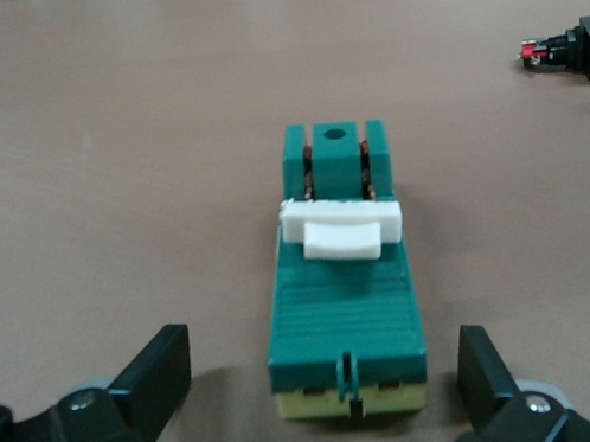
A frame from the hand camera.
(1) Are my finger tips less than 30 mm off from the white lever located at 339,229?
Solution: No.
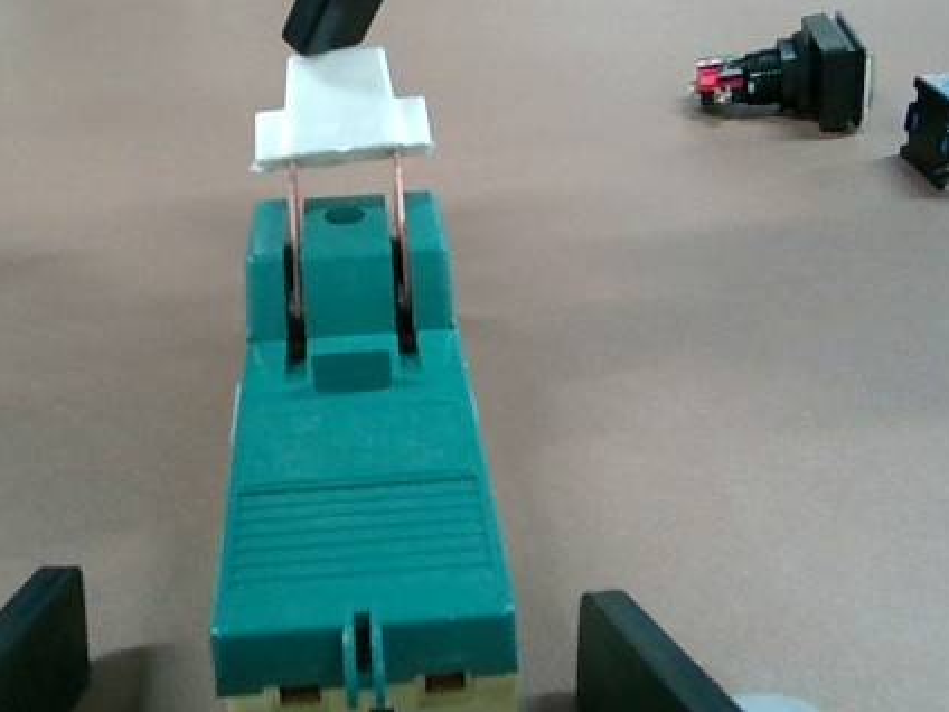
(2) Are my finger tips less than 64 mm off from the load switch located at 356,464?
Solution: Yes.
